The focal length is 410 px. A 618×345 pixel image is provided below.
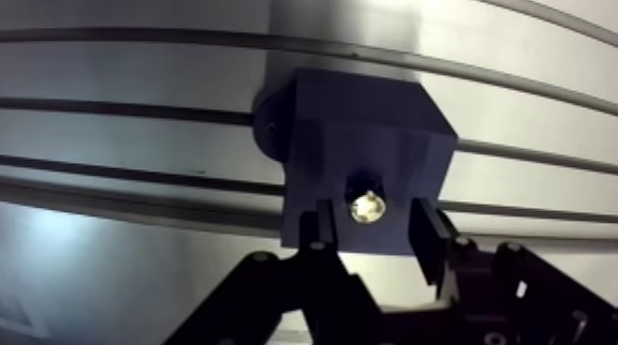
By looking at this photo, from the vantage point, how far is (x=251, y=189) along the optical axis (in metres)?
0.279

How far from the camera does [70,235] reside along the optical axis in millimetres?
283

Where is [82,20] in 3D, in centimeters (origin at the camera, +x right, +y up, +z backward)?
(-13.6, 9.2, -20.8)

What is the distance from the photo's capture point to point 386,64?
23.2cm

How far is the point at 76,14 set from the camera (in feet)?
0.674

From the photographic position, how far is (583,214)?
0.995 ft

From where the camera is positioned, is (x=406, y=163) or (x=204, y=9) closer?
(x=406, y=163)

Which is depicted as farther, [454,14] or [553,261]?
[553,261]

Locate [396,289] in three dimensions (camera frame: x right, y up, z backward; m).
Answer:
(0.071, -0.095, -0.319)

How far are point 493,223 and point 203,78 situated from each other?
23.6cm

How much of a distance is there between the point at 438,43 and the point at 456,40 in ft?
0.038

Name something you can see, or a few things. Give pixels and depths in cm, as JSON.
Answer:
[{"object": "slotted aluminium table", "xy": [116, 70], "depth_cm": 22.7}, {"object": "dark blue block", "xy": [368, 140], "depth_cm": 17.8}]

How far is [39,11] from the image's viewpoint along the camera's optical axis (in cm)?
20.1

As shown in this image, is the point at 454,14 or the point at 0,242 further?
the point at 0,242

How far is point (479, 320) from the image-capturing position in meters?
0.088

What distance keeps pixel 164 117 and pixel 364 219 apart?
0.467 feet

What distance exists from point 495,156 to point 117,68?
0.254 metres

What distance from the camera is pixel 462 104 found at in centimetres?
24.4
